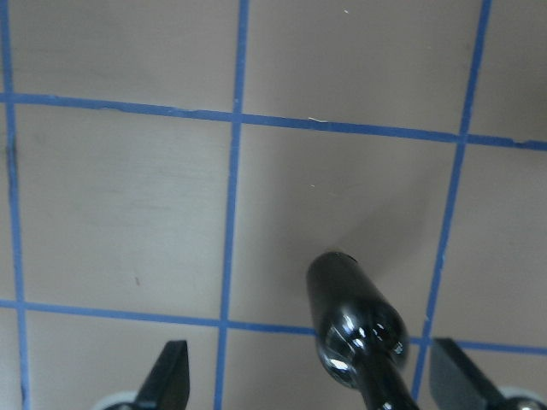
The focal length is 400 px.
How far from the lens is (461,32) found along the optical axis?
0.401 meters

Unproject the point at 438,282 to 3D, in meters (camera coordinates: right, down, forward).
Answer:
(0.186, 0.090, 0.457)

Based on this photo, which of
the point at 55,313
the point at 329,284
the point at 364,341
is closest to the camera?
the point at 364,341

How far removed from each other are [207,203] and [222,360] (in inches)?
7.65

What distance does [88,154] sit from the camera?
1.406 feet

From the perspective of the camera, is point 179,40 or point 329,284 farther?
point 179,40

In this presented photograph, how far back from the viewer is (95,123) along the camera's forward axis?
1.383ft

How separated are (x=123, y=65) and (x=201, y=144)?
0.113 m

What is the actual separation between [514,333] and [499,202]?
16.4 cm

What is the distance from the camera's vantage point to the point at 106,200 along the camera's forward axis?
1.440 ft

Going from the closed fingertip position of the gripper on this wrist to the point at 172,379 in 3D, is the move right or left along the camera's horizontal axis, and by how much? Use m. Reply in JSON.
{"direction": "left", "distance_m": 0.045}

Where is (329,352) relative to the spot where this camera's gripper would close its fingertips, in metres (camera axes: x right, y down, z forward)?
(0.027, 0.053, 0.138)

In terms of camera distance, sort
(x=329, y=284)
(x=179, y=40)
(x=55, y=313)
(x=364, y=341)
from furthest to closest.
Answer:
(x=55, y=313)
(x=179, y=40)
(x=329, y=284)
(x=364, y=341)

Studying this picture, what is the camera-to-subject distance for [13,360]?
1.577 ft

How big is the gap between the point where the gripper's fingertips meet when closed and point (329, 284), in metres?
0.209

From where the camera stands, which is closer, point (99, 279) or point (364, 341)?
point (364, 341)

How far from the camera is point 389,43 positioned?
0.404 m

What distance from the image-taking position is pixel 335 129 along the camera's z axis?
1.384 ft

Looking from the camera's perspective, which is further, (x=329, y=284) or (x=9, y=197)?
(x=9, y=197)

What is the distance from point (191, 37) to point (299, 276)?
28.4 centimetres

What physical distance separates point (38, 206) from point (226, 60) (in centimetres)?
26.4

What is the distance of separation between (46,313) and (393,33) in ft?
1.641

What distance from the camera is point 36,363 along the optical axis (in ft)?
1.580

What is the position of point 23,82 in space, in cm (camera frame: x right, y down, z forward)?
(-26.6, -12.8, 41.3)

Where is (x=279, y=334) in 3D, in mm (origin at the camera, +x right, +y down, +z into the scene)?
(2, 156, 472)

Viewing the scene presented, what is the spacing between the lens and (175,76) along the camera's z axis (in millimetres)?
411

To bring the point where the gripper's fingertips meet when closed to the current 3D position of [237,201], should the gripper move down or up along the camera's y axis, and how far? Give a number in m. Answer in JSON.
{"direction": "up", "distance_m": 0.062}
